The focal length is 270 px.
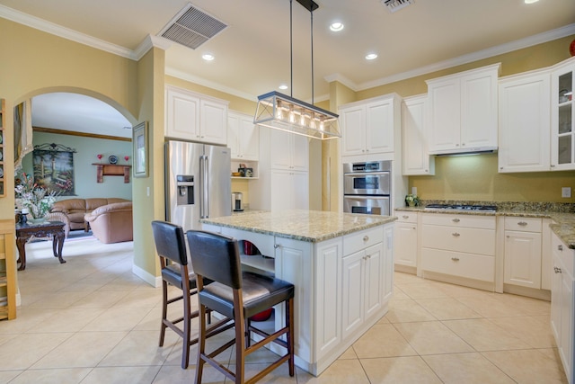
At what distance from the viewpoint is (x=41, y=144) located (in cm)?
744

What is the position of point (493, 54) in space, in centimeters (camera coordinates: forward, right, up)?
(343, 262, 175)

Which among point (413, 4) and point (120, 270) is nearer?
point (413, 4)

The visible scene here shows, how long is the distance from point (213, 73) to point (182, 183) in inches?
72.3

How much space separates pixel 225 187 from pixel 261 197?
3.13ft

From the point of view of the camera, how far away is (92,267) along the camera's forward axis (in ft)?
13.3

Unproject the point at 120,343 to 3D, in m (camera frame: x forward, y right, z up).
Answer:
(2.06, -1.27, -1.16)

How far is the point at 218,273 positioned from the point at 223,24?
263cm

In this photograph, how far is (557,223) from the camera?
7.04ft

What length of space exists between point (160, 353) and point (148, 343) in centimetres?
20

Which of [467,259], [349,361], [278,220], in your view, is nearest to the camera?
[349,361]

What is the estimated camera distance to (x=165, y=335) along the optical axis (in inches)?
86.1

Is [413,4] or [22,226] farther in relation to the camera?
[22,226]

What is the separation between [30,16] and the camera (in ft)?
8.83

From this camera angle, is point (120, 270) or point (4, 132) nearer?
point (4, 132)

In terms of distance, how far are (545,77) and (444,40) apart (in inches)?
44.2

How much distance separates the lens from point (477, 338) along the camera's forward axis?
213cm

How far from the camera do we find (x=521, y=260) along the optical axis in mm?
2885

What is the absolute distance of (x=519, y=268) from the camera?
9.50ft

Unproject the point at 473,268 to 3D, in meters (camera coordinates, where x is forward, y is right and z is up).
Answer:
(3.13, 2.16, -0.89)

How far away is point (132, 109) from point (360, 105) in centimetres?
312

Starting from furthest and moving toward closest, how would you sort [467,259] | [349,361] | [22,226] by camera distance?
[22,226] → [467,259] → [349,361]

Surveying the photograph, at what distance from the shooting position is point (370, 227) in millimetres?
2125
